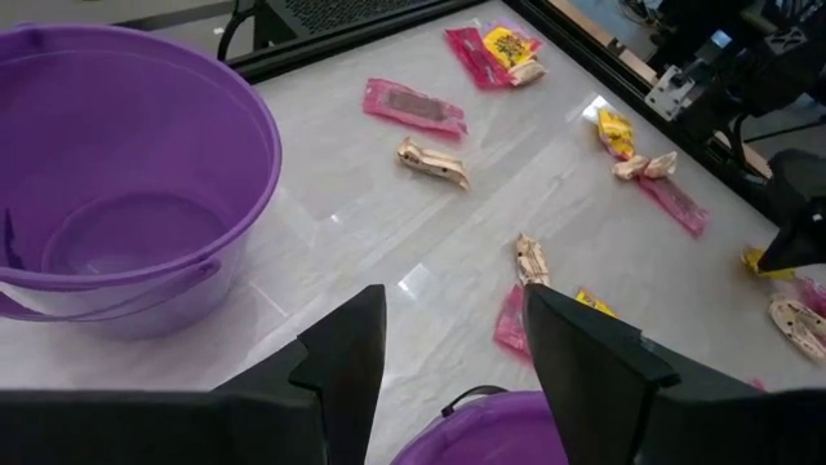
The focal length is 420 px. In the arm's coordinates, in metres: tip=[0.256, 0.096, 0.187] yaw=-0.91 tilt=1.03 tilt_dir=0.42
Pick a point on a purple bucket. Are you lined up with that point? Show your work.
Purple bucket: pixel (142, 142)
Spot straight below the gripper: (317, 442)
Gap right in the picture ≈ -0.141 m
Gap up in the picture ≈ 0.150 m
Picture right, in the arm's axes = (cos(yaw), sin(yaw)) = (cos(-0.91), sin(-0.91)) = (0.614, -0.790)
Picture up, in the arm's axes = (-sin(yaw), cos(yaw)) = (0.790, 0.614)
Move = gap right · picture right + gap up · picture up = -0.141 · (0.614, -0.790) + 0.150 · (0.790, 0.614) = (0.032, 0.203) m
Target = tip + move = (0.256, 0.096) + (0.032, 0.203) = (0.288, 0.299) m
Length of the move = √(0.032² + 0.203²) = 0.206 m
Lined up (within 0.02 m)? 0.206 ≥ 0.02, so no
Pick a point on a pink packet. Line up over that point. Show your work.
Pink packet: pixel (394, 102)
Spot straight below the gripper: (317, 442)
Gap right in the picture ≈ 0.030 m
Gap up in the picture ≈ 0.321 m
Picture right, in the arm's axes = (cos(yaw), sin(yaw)) = (cos(-0.91), sin(-0.91)) = (0.614, -0.790)
Picture up, in the arm's axes = (-sin(yaw), cos(yaw)) = (0.790, 0.614)
Move = gap right · picture right + gap up · picture up = 0.030 · (0.614, -0.790) + 0.321 · (0.790, 0.614) = (0.272, 0.173) m
Target = tip + move = (0.256, 0.096) + (0.272, 0.173) = (0.528, 0.269) m
Length of the move = √(0.272² + 0.173²) = 0.322 m
Lined up to begin with (within 0.02 m)? 0.322 ≥ 0.02, so no
